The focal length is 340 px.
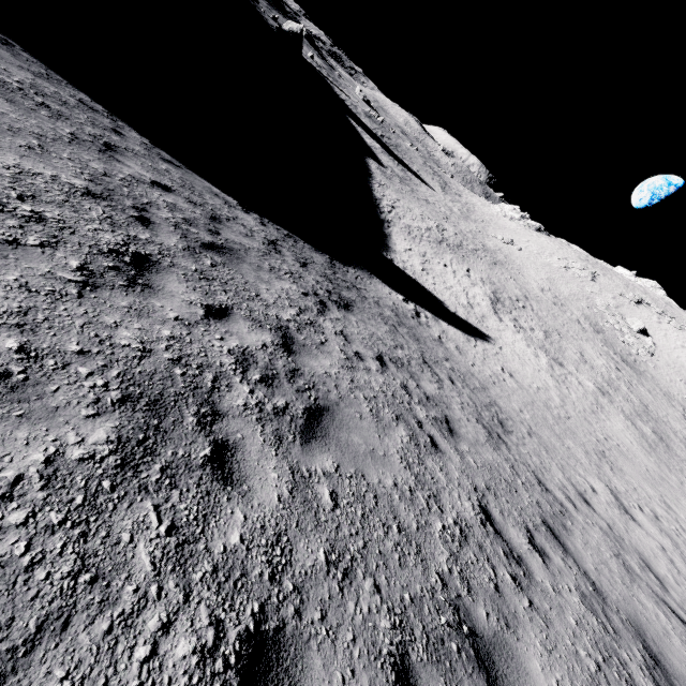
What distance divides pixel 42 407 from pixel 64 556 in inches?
36.2

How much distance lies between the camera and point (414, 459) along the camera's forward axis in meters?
4.94

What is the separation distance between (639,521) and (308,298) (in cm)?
1200

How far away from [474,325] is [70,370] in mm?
22311

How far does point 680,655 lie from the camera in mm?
5246

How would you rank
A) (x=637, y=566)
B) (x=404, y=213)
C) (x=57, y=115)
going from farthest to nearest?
(x=404, y=213), (x=637, y=566), (x=57, y=115)

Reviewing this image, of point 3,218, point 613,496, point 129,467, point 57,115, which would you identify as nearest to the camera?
point 129,467

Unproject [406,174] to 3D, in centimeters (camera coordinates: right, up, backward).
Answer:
(1059, 2802, -5694)

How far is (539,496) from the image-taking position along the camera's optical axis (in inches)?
284

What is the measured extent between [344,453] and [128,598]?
2.45 metres

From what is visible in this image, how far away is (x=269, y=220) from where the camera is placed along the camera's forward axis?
11.9 metres

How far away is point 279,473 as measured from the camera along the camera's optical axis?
2.98 m

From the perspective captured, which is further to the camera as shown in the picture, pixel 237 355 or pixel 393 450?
pixel 393 450

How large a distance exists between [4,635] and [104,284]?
2844 millimetres

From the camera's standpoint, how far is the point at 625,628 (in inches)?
193

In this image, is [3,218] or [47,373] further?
[3,218]

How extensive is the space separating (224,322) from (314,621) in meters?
3.33

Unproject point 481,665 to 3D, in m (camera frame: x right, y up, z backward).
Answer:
(1.14, -2.65, -2.83)

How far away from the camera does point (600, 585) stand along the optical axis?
18.2 ft

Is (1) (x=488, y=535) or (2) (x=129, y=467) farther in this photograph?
(1) (x=488, y=535)

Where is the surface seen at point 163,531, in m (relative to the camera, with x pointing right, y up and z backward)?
(-1.05, -1.10, -2.01)

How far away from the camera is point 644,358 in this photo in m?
41.0

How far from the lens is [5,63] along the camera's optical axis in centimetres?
597
